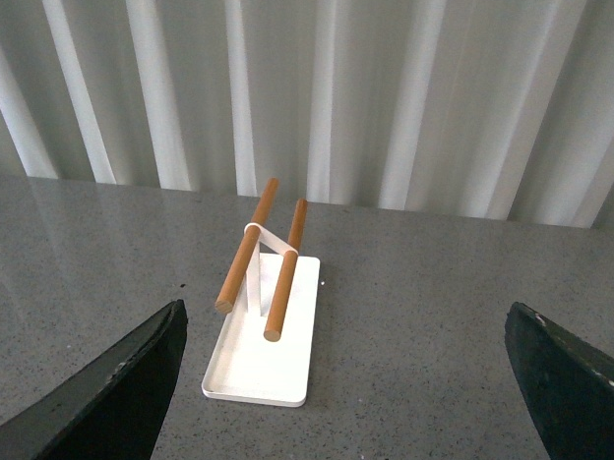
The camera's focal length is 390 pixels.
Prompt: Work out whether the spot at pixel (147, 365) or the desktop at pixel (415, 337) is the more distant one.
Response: the desktop at pixel (415, 337)

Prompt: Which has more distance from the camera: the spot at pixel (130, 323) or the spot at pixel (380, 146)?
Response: the spot at pixel (380, 146)

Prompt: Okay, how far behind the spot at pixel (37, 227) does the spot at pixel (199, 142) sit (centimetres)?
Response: 10 cm

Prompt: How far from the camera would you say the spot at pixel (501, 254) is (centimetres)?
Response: 63 cm

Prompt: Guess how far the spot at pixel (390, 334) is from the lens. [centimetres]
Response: 47 cm

